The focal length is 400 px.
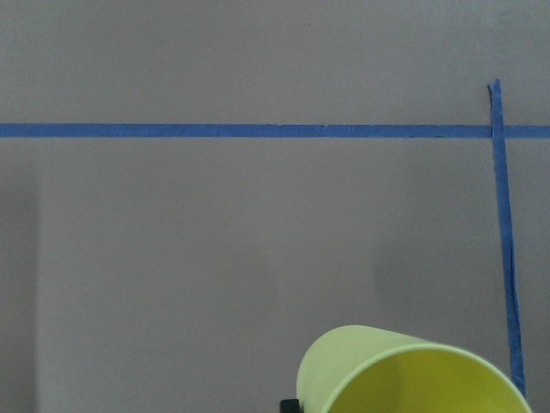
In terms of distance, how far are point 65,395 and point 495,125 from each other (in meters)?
0.363

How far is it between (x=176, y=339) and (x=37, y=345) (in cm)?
9.3

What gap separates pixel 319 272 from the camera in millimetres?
285

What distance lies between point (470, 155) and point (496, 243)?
6.8cm

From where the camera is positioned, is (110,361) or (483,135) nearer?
(110,361)

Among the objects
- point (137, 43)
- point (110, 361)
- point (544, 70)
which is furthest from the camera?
point (544, 70)

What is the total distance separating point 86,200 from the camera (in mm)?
279

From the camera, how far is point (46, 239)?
0.275 metres

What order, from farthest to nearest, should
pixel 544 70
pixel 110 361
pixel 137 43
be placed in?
1. pixel 544 70
2. pixel 137 43
3. pixel 110 361

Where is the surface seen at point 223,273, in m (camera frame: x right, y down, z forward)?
(-0.037, 0.045, 0.281)

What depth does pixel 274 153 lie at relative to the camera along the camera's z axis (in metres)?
0.291

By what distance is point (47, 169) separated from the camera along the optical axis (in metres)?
0.279

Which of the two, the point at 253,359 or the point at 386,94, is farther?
the point at 386,94

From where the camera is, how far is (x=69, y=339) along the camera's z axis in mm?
270

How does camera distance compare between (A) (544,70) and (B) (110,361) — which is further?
(A) (544,70)

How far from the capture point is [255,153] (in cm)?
29.0

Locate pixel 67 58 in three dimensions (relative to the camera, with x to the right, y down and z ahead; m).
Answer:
(-0.149, -0.108, 0.287)

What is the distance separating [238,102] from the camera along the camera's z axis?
29.3cm

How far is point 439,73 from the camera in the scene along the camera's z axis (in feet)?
1.002

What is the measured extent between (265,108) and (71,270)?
0.580 ft

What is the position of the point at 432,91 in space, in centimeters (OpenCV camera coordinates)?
(11.9, -8.9, 30.4)

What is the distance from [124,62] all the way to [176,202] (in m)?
0.109

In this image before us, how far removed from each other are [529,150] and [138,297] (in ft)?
1.012
